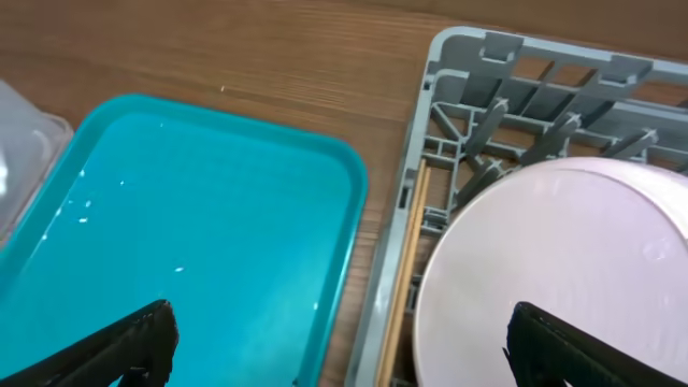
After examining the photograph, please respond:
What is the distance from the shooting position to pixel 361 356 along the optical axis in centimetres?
19.7

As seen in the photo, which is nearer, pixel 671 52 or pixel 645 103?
pixel 645 103

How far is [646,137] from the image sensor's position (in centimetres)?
29.0

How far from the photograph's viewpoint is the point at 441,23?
0.41 m

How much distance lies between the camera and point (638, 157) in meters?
0.32

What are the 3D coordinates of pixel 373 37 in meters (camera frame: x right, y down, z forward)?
(0.038, -0.182, 0.410)

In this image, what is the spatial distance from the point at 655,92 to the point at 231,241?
1.283ft

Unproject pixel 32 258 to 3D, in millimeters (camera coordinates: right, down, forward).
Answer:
(-286, 62, 321)

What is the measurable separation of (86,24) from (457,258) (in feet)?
1.68

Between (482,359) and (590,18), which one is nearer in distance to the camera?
(482,359)

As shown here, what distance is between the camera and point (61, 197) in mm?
340

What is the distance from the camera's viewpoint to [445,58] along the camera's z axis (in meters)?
0.30

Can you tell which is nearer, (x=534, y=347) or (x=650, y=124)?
(x=534, y=347)

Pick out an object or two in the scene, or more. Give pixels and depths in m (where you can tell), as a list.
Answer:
- teal tray (194, 237): 0.324 m
- rack (472, 65): 0.300 m
- plate (559, 268)

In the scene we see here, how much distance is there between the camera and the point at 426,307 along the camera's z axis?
231 mm

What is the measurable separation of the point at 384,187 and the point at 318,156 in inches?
2.84

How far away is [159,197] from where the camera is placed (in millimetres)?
339

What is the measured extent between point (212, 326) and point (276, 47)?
0.31 metres
